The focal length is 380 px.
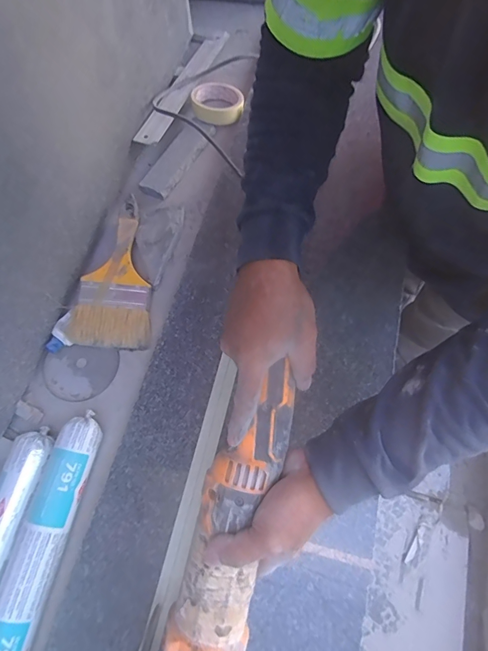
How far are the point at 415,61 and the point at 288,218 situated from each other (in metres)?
0.14

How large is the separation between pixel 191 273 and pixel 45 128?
0.24 metres

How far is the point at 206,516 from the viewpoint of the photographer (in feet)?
1.08

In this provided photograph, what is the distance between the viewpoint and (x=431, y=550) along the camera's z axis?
3.448 ft

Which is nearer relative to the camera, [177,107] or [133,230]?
[133,230]

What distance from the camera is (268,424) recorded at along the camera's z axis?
0.34 meters

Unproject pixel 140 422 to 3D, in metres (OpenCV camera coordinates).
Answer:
(-0.127, 0.119, 0.466)

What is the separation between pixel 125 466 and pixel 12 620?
17.1 centimetres

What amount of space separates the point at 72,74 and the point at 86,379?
372 mm

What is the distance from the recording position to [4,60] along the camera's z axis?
349 millimetres

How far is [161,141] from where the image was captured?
0.63m

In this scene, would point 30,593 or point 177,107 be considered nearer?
point 30,593

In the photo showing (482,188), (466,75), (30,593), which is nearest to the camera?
(466,75)

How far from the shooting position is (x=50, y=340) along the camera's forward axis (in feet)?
1.68

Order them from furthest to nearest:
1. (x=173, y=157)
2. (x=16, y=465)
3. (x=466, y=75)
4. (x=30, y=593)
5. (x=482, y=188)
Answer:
(x=173, y=157), (x=16, y=465), (x=30, y=593), (x=482, y=188), (x=466, y=75)

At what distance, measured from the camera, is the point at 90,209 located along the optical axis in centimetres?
54.0

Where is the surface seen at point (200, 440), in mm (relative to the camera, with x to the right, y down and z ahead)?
(-52, 139, 458)

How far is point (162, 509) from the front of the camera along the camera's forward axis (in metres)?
0.43

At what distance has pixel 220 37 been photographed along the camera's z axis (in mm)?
748

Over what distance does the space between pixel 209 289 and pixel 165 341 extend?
9.5cm

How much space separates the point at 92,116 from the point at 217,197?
196mm

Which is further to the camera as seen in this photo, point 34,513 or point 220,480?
point 34,513

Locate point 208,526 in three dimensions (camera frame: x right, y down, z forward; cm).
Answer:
(-3.1, 17.1, 32.5)
